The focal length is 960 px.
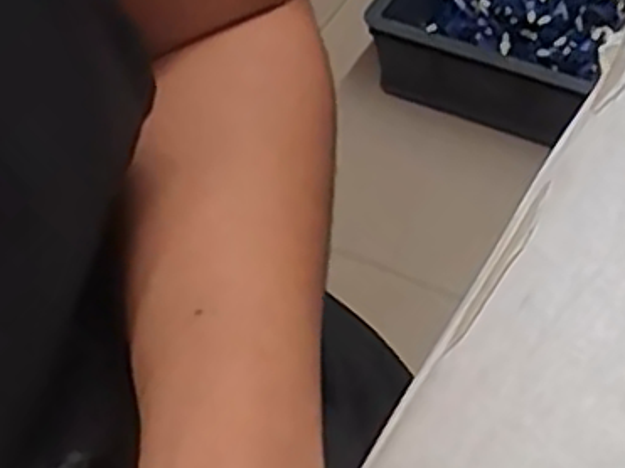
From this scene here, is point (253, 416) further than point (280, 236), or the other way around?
point (280, 236)

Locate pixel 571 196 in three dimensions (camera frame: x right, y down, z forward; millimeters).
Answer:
(76, -12, 279)

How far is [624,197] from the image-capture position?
274mm

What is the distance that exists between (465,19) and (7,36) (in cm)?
119.0

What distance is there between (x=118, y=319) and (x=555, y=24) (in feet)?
3.537

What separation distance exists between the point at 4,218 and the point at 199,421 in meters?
0.057

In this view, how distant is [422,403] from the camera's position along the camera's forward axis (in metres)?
0.246

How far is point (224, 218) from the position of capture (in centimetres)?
27.4

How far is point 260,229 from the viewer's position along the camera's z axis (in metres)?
0.275

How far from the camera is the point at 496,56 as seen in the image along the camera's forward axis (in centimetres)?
123.0

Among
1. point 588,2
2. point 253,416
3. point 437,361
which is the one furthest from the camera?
point 588,2

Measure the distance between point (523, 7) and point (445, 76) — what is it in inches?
5.32

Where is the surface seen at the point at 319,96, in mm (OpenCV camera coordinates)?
(3, -45, 325)

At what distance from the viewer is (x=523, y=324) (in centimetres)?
25.4

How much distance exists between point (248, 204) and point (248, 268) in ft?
0.094

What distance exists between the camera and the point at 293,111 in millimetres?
316

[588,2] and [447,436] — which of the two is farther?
[588,2]

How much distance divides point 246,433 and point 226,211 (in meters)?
0.083

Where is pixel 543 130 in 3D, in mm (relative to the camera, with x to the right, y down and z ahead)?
(289, -131, 1198)

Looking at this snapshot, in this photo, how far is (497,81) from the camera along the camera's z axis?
1.217 metres

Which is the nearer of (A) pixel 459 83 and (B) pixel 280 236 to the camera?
(B) pixel 280 236

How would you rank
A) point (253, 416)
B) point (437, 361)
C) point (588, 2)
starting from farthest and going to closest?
point (588, 2)
point (437, 361)
point (253, 416)

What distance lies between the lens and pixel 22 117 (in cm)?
20.7
